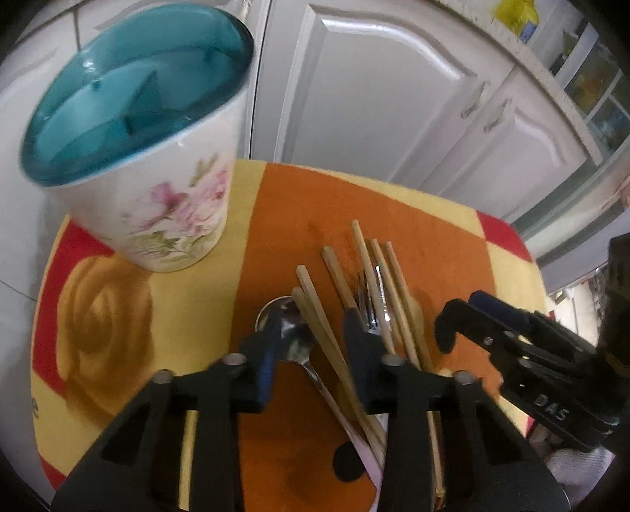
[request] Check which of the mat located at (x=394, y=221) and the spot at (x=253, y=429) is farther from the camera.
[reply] The mat located at (x=394, y=221).
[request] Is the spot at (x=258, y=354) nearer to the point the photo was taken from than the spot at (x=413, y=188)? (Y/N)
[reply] Y.
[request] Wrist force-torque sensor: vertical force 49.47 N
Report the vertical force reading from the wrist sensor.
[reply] The vertical force reading is 49.47 N.
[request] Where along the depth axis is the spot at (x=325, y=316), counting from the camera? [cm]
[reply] Roughly 15.7 cm.
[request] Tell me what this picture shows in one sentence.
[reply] A black gripper is held over a colourful tabletop where a metal spoon, a fork and several thin wooden sticks lie near a white floral container with a teal inside, with white cabinets behind.
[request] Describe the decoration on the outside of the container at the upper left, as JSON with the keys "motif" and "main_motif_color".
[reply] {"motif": "flowers", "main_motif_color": "pink"}
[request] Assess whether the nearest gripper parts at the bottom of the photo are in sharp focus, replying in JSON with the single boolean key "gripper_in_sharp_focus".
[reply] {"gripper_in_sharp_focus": false}
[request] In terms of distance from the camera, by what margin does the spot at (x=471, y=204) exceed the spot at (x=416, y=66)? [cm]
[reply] Roughly 31.8 cm.
